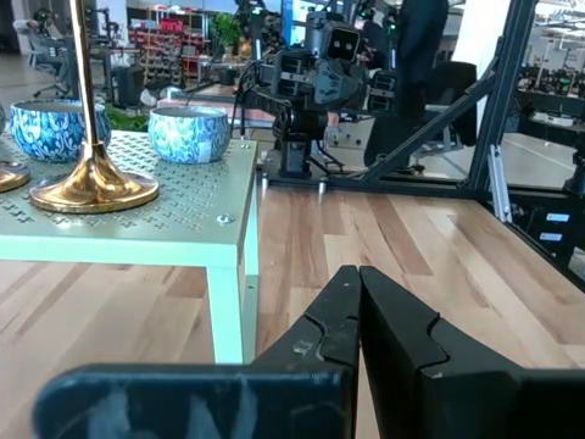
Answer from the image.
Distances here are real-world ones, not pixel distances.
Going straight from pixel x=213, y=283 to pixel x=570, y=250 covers 86.6 centimetres.
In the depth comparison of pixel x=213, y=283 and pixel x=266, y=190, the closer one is pixel x=213, y=283.
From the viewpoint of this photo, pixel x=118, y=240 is 18.2 centimetres away.
